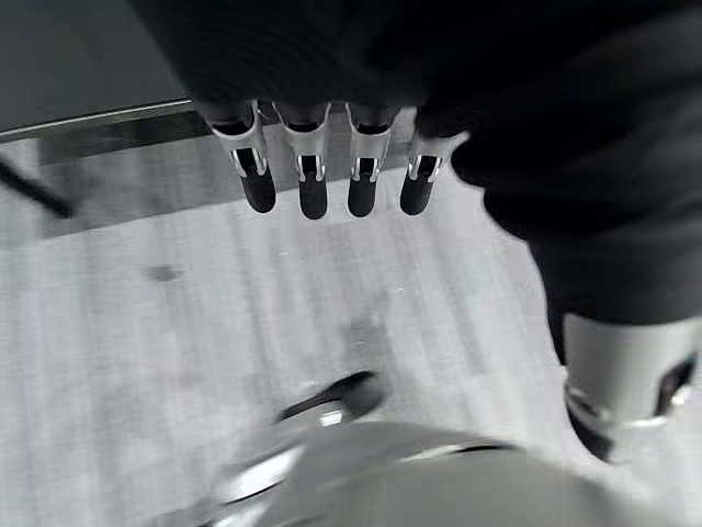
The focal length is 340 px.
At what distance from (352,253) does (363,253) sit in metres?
0.021

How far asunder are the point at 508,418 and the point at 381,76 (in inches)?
26.62

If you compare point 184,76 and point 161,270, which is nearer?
point 184,76

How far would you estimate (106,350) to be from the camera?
0.552m

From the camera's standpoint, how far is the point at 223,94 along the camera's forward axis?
0.077 metres

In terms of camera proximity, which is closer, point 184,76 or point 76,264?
point 184,76

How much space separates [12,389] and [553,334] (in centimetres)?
74.2

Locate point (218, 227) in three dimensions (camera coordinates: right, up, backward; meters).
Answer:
(-0.248, 0.100, -0.610)

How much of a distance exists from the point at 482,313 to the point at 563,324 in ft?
1.932

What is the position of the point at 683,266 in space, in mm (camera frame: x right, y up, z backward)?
(61, 3, -64)

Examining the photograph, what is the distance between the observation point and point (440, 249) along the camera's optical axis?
0.660 metres

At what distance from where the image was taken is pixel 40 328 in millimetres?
544

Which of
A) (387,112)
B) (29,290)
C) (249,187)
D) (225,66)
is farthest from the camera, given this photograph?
(29,290)

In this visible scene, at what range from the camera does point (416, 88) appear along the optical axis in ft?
0.198

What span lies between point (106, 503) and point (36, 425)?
161 millimetres

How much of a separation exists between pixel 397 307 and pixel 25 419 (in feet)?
2.010

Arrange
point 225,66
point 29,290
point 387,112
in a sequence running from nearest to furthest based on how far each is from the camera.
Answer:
1. point 225,66
2. point 387,112
3. point 29,290

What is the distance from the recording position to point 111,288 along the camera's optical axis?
1.867ft

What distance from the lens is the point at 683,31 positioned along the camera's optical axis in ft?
0.136

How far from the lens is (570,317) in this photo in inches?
3.35

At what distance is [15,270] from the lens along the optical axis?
55.5 cm

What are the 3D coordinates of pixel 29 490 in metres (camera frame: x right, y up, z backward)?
(-0.491, -0.308, -0.503)

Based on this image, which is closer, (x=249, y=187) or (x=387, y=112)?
(x=387, y=112)
